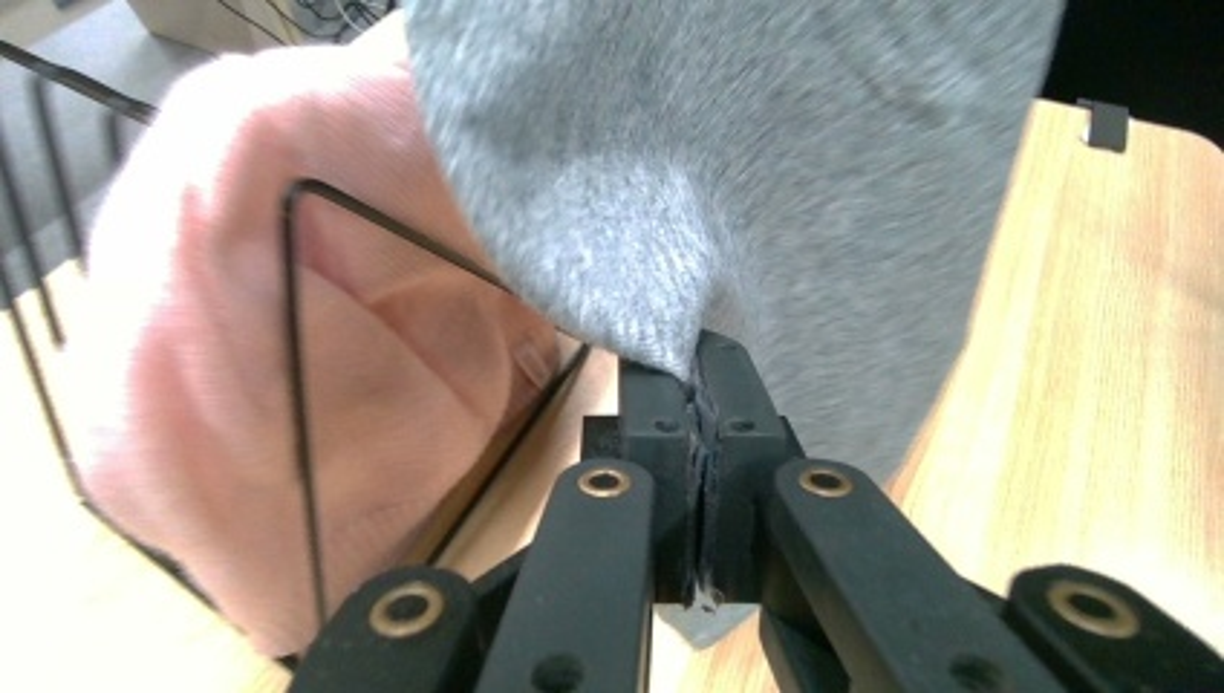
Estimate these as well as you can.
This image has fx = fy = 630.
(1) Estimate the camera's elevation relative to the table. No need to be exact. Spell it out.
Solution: Two hundred sixty-six millimetres.
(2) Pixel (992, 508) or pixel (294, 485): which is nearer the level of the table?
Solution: Pixel (992, 508).
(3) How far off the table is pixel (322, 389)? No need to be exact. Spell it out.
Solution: One hundred nineteen millimetres.
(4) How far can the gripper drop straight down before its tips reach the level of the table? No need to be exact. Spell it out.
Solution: One hundred sixty-seven millimetres.
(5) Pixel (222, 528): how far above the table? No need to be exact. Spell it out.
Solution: One hundred eight millimetres.
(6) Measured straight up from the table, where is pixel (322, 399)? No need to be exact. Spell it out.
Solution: One hundred sixteen millimetres.
